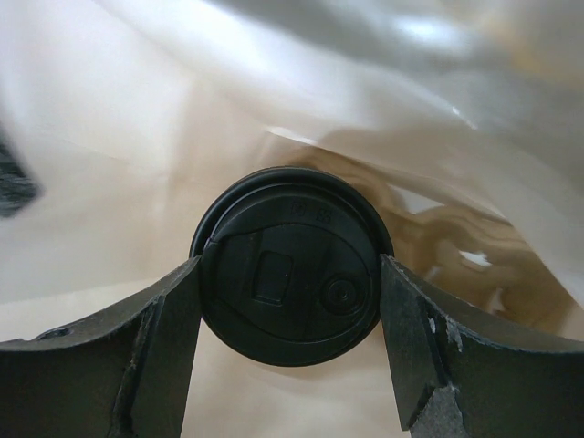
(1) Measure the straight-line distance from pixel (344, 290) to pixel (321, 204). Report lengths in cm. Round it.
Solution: About 4cm, straight-line.
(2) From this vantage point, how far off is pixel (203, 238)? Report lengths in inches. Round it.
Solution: Pixel (203, 238) sits about 6in away.
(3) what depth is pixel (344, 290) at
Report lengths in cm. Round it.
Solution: It's about 14cm away.
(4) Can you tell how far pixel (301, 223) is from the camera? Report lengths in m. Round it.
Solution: Roughly 0.14m.
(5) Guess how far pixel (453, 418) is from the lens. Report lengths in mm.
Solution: Its depth is about 79mm.
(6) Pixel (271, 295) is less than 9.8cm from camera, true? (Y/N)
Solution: N
